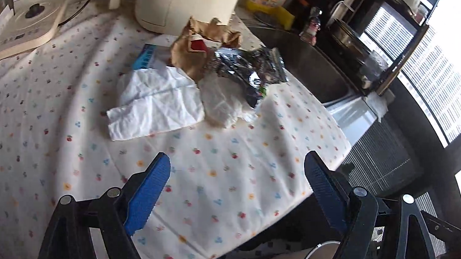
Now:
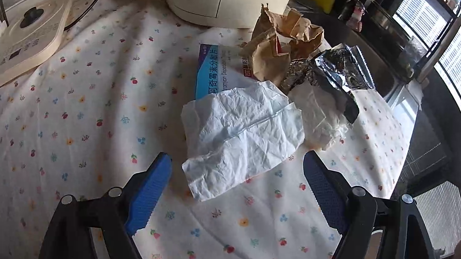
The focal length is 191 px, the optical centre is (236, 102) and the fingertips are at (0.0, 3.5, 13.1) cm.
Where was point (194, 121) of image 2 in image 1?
[121, 87]
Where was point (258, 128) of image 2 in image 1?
[161, 97]
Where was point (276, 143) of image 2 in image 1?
[175, 110]
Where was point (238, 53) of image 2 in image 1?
[168, 50]
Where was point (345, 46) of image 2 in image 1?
[264, 48]
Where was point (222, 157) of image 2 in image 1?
[131, 110]
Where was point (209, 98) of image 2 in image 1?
[132, 73]
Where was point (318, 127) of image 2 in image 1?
[218, 106]
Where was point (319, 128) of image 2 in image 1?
[219, 107]
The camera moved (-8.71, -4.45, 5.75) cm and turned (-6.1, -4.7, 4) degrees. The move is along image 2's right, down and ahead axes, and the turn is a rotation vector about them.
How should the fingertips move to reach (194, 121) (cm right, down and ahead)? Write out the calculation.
Same point in image 1: (121, 87)
Lens distortion: too large to triangulate
Estimated depth ≈ 14.2 cm
Right of the camera = (x - centre x) × depth / focal length = (194 - 236) × 14.2 / 191 = -3.1 cm
Down from the camera = (y - centre y) × depth / focal length = (121 - 102) × 14.2 / 191 = 1.4 cm
Offset = (right, down, depth) - fingertips = (-3.1, 1.4, 14.2) - (0.0, 3.5, 13.1) = (-3.1, -2.1, 1.1) cm
Is that point where the fingertips would close? no
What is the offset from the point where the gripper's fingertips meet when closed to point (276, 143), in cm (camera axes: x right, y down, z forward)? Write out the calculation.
Same point in image 1: (175, 110)
Lens distortion: small
With the camera's turn undone = (175, 110) rotated by (6.1, 4.7, -4) degrees = (192, 93)
Parallax in x = 192 - 276 = -84 px
Pixels from centre = 192 - 236 = -44 px
Depth = (focal length × move right - pixels from centre × move ahead) / parallax = (191 × (-8.71) - (-44) × 5.75) / (-84) = (-1663.61 - (-253)) / (-84) = -1410.61 / (-84) = 16.8 cm
Right of the camera = (x - centre x) × depth / focal length = (276 - 236) × 16.8 / 191 = 3.5 cm
Down from the camera = (y - centre y) × depth / focal length = (143 - 102) × 16.8 / 191 = 3.6 cm
Offset = (right, down, depth) - fingertips = (3.5, 3.6, 16.8) - (0.0, 3.5, 13.1) = (3.5, 0.1, 3.7) cm
Is that point where the fingertips would close? no
